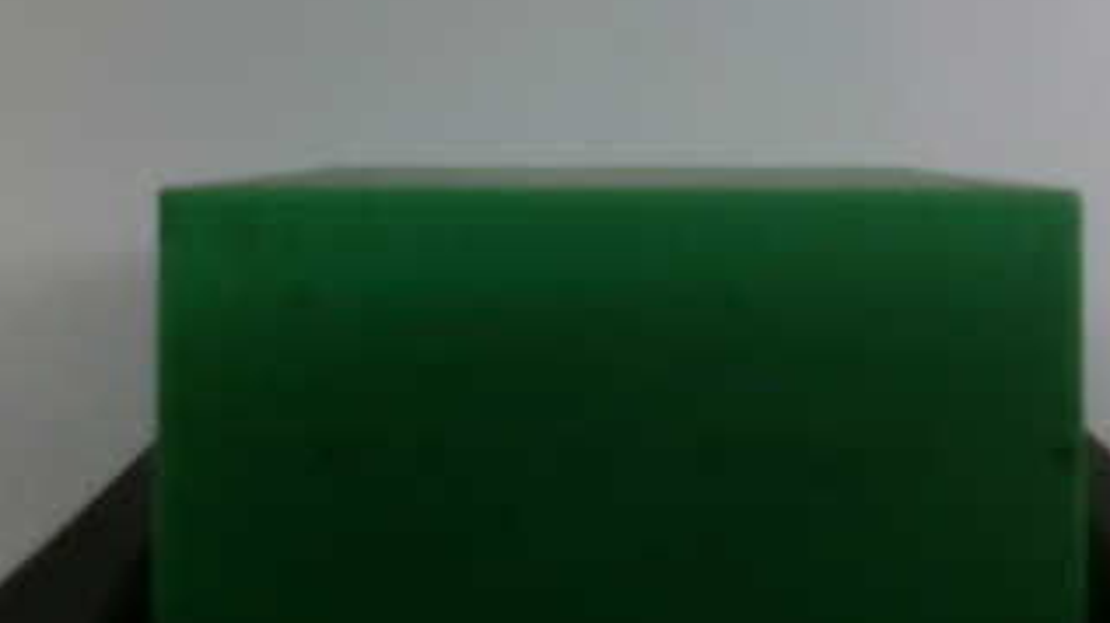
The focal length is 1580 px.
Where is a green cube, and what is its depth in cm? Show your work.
Pixel: (621, 449)
Endpoints: (159, 449), (1087, 449)
Apparent size = 1087 - 159 = 928 px
True size ≈ 5.0 cm
Depth = focal length · true size / apparent size = 1580 · 5.0 / 928 = 8.5 cm
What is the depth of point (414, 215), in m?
0.084
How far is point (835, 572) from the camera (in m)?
0.083
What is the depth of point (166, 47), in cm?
17.0
